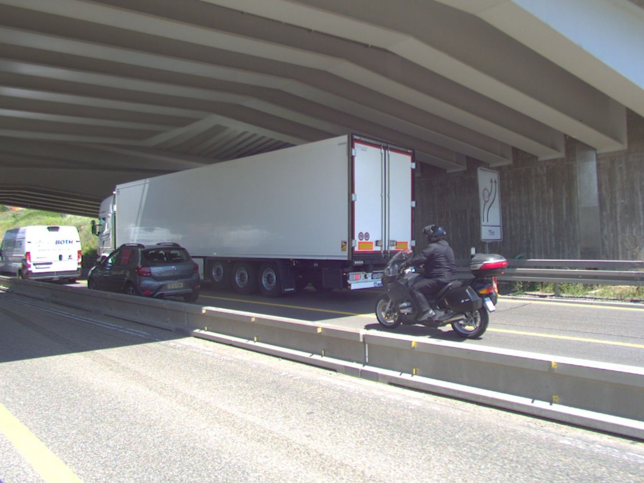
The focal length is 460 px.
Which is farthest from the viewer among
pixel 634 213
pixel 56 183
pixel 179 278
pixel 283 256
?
pixel 56 183

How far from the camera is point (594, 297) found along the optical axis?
1088 centimetres

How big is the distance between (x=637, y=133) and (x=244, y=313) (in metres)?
13.2

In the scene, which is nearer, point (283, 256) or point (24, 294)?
point (283, 256)

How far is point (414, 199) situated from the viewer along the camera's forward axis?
11.4 metres

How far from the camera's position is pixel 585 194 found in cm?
1521

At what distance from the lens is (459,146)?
627 inches

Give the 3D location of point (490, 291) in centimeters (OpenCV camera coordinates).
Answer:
(246, 71, 660)

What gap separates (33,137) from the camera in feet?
88.5

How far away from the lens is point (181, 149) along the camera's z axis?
27.2m

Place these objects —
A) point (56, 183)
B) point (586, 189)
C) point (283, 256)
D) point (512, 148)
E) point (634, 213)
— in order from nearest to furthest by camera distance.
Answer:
point (283, 256)
point (634, 213)
point (586, 189)
point (512, 148)
point (56, 183)

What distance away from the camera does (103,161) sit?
105 ft

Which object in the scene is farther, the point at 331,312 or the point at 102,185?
the point at 102,185

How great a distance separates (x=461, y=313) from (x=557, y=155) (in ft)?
37.9

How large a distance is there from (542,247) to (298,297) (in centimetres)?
940

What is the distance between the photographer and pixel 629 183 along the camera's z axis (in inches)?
563

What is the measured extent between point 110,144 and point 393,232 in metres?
20.4

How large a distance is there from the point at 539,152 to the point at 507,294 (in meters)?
11.3

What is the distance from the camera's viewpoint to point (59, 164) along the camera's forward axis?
30.7m

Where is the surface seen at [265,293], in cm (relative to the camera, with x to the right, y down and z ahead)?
(-158, 143, 1321)

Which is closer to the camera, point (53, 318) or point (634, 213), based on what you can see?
point (53, 318)

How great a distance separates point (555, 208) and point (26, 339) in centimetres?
1566

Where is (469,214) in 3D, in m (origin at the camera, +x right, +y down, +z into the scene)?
(5.94, -1.04, 18.25)
